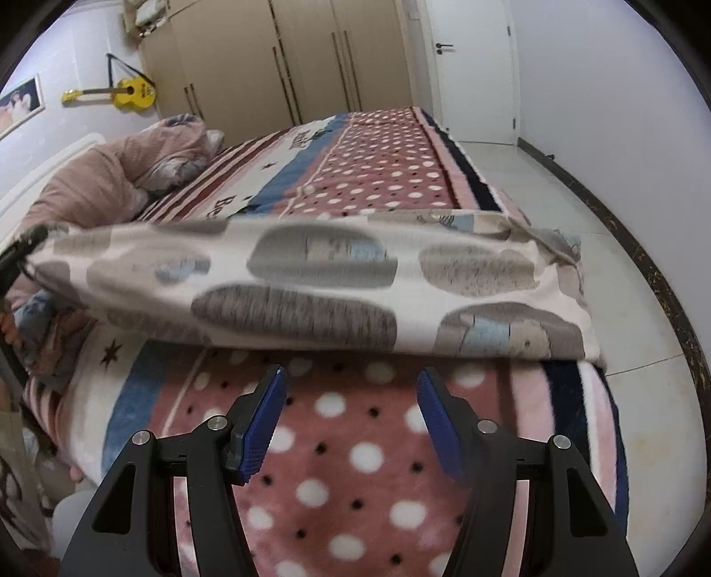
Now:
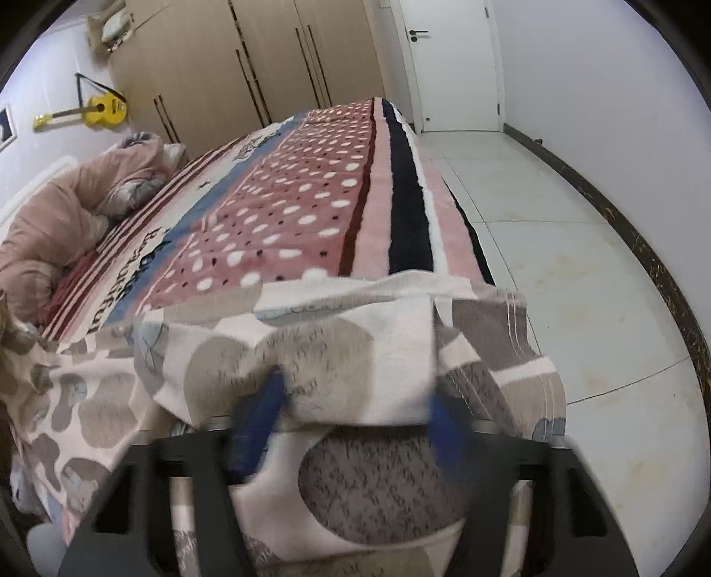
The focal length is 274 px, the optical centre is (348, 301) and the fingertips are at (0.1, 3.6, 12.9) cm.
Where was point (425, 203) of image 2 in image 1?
[492, 195]
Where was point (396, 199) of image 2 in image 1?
[473, 190]
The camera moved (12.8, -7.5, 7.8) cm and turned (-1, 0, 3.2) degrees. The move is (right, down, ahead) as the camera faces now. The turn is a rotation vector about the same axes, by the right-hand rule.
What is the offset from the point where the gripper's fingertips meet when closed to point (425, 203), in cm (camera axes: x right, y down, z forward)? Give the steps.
In image 1: (492, 195)
Lens distortion: too large to triangulate
Depth ~ 26.8 cm
Right of the camera ~ 8.1 cm
Down from the camera ~ -10.4 cm
From the fingertips = (right, down, depth) - fingertips = (8.1, -10.4, 26.8) - (0.1, 3.6, 12.9) = (8.0, -14.0, 13.9) cm
Between the fingers? no
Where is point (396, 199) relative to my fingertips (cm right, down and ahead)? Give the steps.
In image 1: (473, 190)
Lens distortion: too large to triangulate
Depth ~ 27.9 cm
Right of the camera ~ 5.1 cm
Down from the camera ~ -11.2 cm
From the fingertips = (right, down, depth) - fingertips = (5.1, -11.2, 27.9) - (0.1, 3.6, 12.9) = (5.0, -14.8, 15.0) cm
Between the fingers? no
